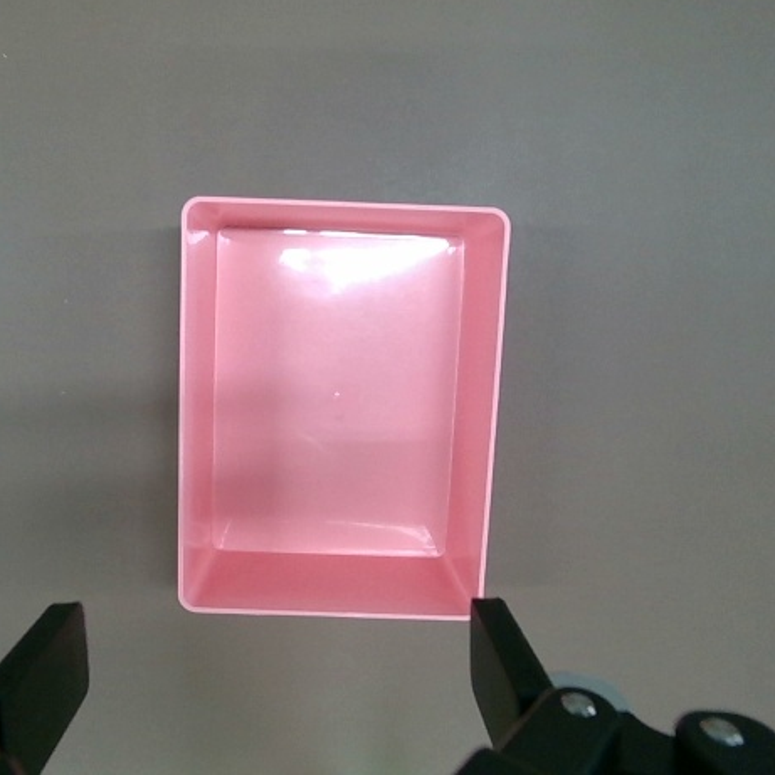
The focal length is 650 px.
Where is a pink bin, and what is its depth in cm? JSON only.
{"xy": [342, 321], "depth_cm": 58.2}
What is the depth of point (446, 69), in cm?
54.9
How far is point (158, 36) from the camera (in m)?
0.546
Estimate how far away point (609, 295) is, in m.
0.575
